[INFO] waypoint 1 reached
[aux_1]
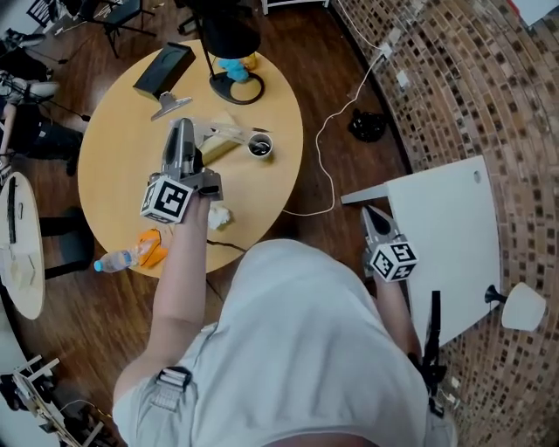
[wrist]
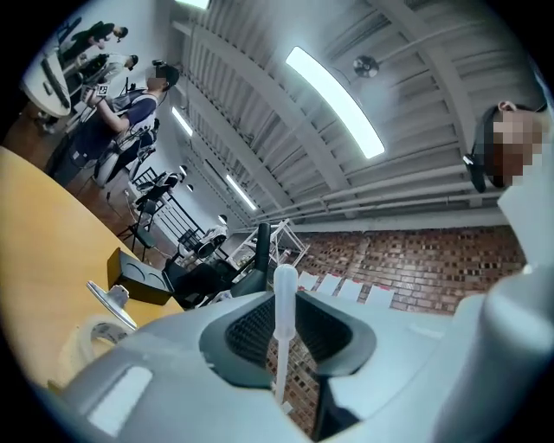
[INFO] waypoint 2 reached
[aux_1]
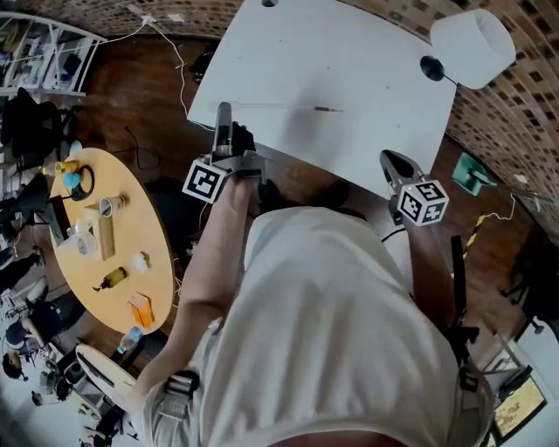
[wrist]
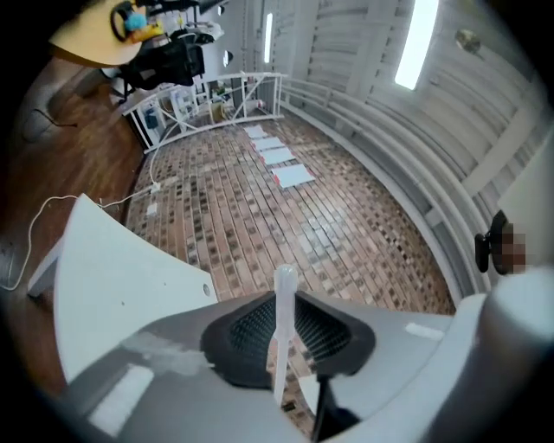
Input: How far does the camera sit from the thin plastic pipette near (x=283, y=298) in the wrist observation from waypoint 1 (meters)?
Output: around 0.10 m
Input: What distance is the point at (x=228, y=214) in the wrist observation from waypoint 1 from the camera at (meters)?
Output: around 4.13 m
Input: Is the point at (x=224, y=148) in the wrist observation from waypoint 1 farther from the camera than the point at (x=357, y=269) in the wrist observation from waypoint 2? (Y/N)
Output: Y
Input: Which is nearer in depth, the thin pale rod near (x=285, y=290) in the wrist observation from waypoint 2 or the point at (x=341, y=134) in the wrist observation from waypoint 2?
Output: the thin pale rod near (x=285, y=290) in the wrist observation from waypoint 2
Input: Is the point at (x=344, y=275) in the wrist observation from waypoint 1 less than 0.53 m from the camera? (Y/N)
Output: N
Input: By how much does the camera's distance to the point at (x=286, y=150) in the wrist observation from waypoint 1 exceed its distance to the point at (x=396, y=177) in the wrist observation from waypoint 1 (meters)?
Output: around 1.19 m
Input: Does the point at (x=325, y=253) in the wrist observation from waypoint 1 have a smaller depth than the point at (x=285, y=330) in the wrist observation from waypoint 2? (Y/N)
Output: N
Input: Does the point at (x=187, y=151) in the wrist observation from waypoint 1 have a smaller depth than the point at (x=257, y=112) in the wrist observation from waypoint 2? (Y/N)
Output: N
